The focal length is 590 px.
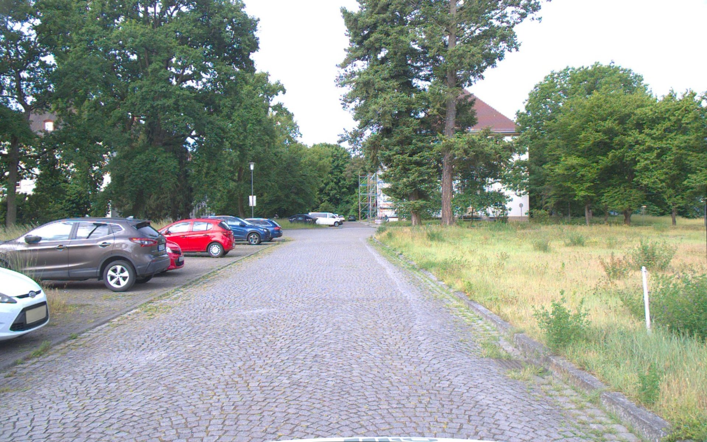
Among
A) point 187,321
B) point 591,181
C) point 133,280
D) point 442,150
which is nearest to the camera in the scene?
point 187,321

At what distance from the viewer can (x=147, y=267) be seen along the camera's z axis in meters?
13.4

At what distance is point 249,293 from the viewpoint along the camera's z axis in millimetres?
12434

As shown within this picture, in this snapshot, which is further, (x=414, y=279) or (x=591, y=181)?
(x=591, y=181)

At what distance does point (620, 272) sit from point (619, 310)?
548 centimetres

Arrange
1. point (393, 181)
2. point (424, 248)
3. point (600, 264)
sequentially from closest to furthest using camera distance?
1. point (600, 264)
2. point (424, 248)
3. point (393, 181)

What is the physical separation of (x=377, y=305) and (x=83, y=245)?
23.1 ft

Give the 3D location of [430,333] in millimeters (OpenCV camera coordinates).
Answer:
(956, 1494, 8017)

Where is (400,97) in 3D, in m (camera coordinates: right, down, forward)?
(3.10, -8.52, 44.44)

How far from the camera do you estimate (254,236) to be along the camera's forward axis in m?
33.9

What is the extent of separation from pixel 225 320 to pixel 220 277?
743 centimetres

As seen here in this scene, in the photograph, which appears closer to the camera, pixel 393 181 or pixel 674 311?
pixel 674 311

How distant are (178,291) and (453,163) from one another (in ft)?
105

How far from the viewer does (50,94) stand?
4736cm

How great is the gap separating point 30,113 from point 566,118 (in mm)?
42660

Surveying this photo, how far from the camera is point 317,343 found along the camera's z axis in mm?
7335

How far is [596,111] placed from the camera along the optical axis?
49.0 metres

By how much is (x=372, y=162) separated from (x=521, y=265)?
105ft

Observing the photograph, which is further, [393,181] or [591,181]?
[591,181]

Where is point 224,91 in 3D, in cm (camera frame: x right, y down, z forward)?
(-1306, -1159, 5752)

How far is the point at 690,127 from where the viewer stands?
132 ft

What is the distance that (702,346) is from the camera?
5467 mm

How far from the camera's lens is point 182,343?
7.63m
